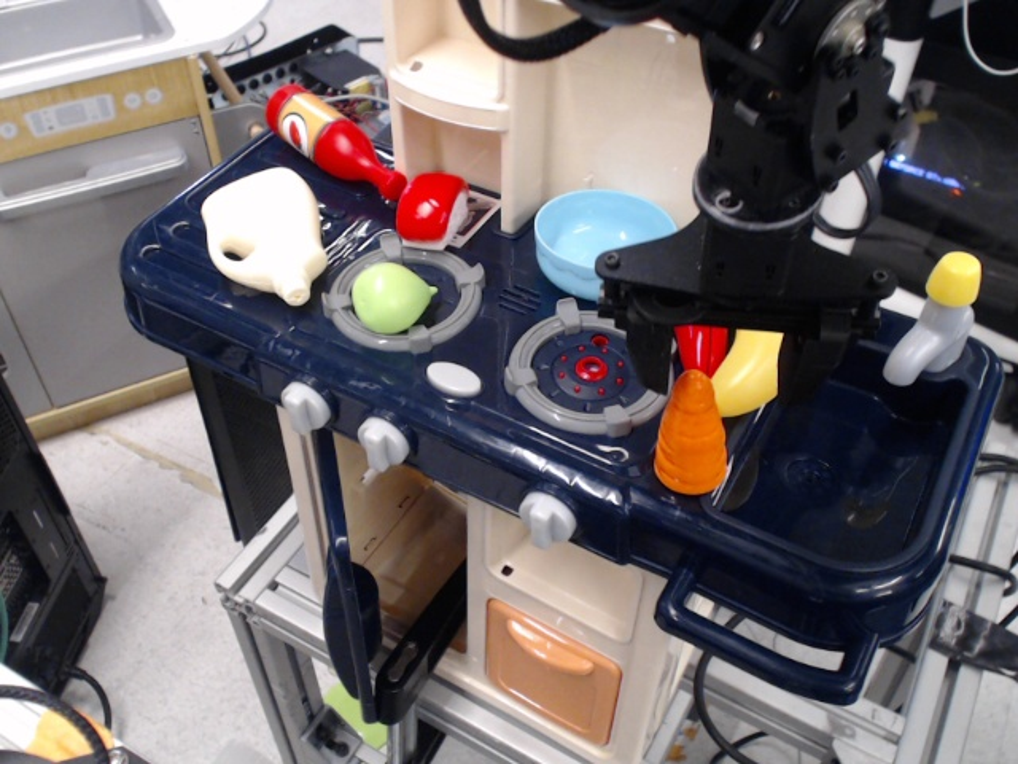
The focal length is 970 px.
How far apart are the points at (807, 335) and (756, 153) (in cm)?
9.0
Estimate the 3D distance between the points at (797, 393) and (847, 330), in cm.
4.0
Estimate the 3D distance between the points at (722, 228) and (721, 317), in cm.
6.2
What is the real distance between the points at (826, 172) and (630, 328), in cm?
9.9
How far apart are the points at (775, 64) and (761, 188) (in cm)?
6.1
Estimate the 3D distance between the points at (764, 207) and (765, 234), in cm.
0.9
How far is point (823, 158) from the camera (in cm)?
27.1
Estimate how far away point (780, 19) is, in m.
0.219
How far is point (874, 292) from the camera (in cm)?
33.1
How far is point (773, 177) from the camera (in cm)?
28.0
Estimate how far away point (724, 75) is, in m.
0.288
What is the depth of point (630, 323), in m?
0.353
